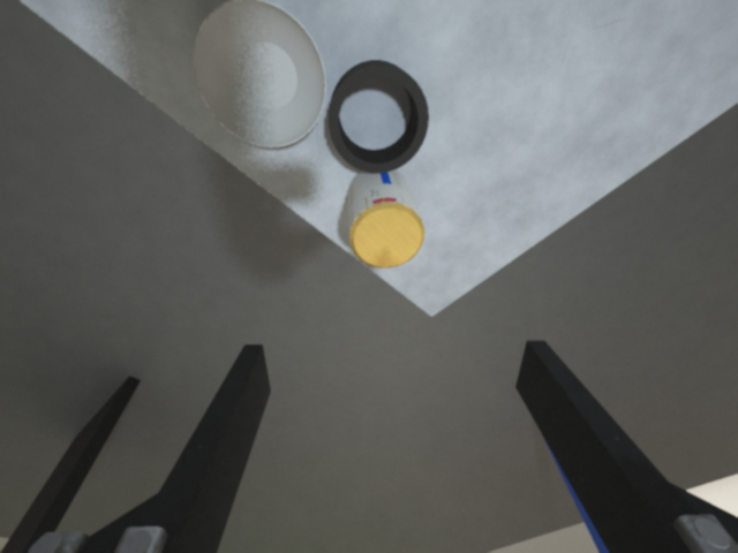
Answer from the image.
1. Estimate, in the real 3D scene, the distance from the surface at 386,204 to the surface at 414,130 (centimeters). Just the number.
9.0
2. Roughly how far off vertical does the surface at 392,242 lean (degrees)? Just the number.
90
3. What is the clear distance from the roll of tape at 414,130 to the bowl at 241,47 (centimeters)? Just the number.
0.6
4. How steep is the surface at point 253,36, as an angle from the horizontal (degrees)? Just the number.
38
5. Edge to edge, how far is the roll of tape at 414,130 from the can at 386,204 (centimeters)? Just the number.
0.6
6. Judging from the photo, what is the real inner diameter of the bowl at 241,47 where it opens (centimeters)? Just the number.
11.3
